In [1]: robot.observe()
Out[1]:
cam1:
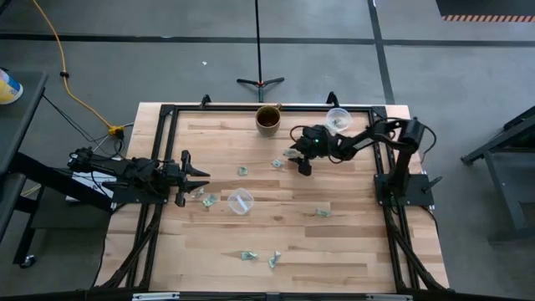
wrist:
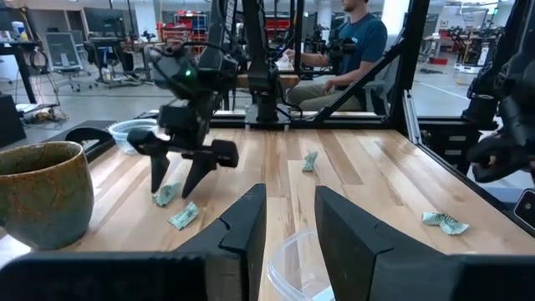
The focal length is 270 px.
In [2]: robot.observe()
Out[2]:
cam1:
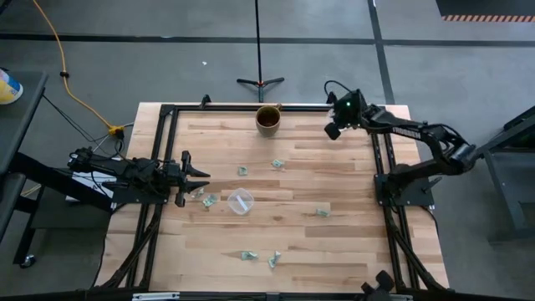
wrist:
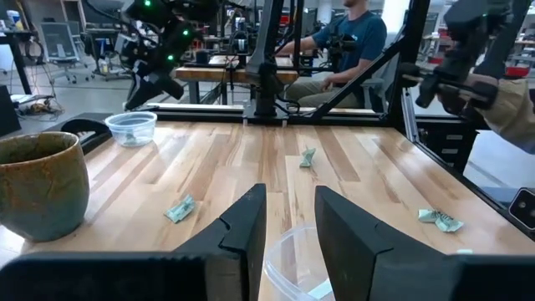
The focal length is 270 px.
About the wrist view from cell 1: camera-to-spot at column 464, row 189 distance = 468 millimeters
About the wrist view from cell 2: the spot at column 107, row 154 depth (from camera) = 552 millimeters
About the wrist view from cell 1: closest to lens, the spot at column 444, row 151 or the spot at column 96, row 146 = The spot at column 96, row 146
